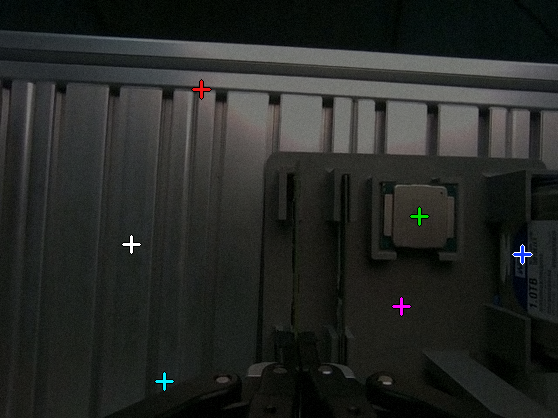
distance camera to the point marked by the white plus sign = 24.9 cm
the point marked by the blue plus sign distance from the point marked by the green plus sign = 6.8 cm
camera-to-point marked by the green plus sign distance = 23.3 cm
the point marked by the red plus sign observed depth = 25.6 cm
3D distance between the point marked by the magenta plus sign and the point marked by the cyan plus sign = 17.9 cm
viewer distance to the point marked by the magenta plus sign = 24.5 cm
